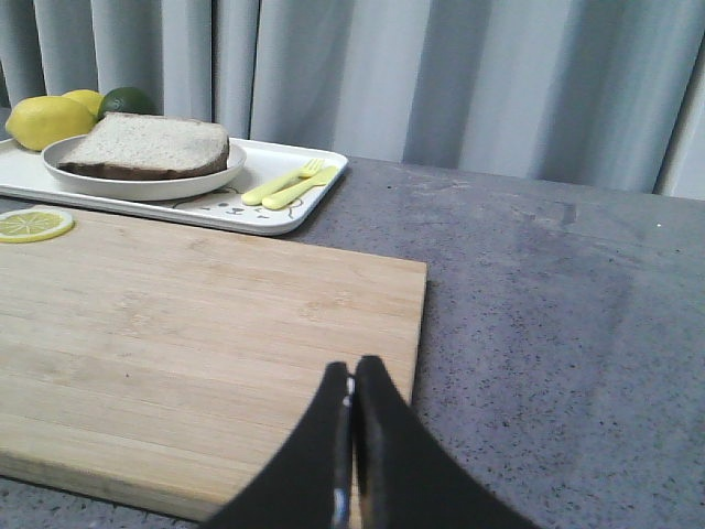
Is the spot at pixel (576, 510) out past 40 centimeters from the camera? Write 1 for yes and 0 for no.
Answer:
0
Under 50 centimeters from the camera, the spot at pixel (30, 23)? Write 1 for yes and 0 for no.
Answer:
0
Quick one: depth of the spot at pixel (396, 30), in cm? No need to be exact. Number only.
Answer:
70
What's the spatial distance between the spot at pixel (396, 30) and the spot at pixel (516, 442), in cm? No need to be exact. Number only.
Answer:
57
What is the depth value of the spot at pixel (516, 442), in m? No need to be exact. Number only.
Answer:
0.28
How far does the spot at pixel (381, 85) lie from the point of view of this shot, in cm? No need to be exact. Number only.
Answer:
73
